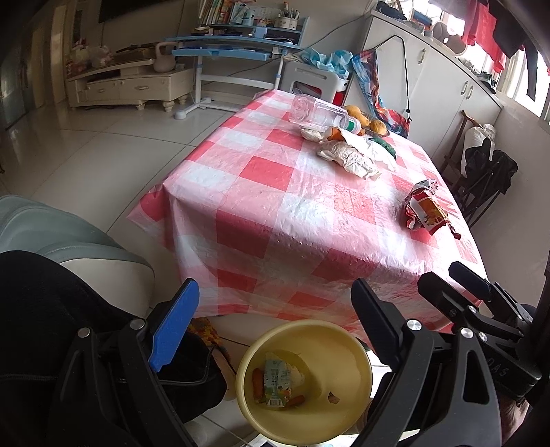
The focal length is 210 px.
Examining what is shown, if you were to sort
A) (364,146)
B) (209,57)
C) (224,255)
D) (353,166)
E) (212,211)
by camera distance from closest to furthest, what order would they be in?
(212,211) → (224,255) → (353,166) → (364,146) → (209,57)

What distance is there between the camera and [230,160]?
250 mm

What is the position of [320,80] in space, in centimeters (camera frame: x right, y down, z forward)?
(27.6, -84.0, 101.7)

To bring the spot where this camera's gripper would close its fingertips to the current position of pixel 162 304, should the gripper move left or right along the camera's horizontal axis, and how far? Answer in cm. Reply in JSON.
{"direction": "left", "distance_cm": 5.2}

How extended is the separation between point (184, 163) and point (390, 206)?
273 millimetres

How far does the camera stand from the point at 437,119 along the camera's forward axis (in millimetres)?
993

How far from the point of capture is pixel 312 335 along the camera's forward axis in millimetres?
351

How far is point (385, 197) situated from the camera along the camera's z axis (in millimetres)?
274

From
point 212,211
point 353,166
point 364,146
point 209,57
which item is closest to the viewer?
point 212,211

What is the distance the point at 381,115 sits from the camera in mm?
1066

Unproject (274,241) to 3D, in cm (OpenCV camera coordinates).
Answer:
(0.1, 1.7, 20.3)

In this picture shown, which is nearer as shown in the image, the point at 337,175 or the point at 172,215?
the point at 172,215

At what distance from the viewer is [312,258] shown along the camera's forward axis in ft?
0.68

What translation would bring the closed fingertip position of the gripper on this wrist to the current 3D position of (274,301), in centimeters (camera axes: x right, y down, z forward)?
(0.2, 8.6, 18.6)

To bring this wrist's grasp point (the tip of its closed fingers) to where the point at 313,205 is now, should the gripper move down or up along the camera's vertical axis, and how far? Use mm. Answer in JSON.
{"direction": "up", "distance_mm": 54}

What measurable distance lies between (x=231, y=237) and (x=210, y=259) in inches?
2.65

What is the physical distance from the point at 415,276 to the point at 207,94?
179.6cm

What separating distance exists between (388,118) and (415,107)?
243 mm

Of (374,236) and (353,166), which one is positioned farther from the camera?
(353,166)

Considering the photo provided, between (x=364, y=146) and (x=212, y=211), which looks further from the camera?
(x=364, y=146)

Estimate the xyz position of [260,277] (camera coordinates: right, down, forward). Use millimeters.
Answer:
(-17, 68, 264)

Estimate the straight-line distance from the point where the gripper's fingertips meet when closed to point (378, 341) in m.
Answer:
0.07

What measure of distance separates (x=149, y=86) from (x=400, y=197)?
1.68 metres

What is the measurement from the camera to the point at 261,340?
0.902ft

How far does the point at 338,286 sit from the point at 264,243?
10.6 centimetres

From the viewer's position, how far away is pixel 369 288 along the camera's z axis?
96 mm

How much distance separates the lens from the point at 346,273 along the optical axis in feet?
0.69
